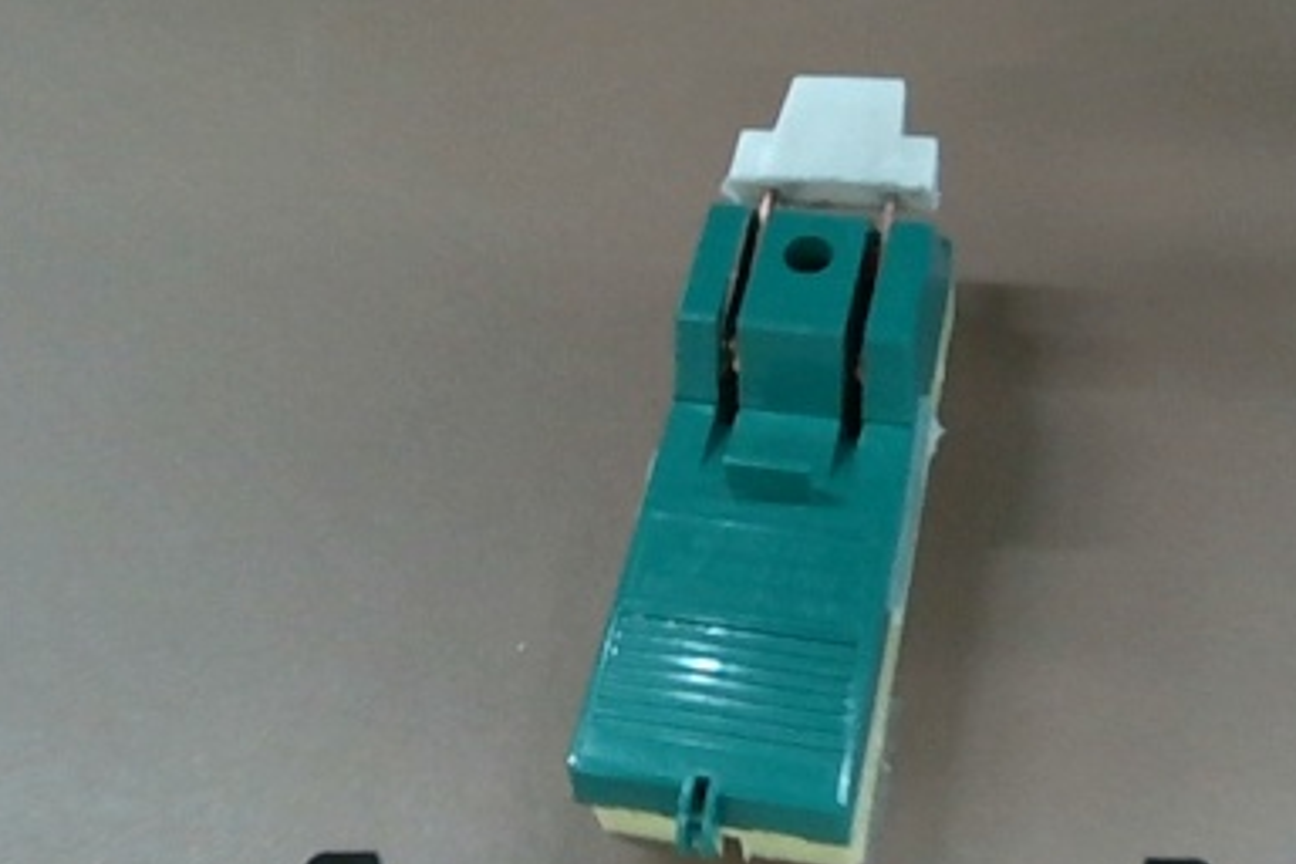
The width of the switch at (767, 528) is 1.9 in.
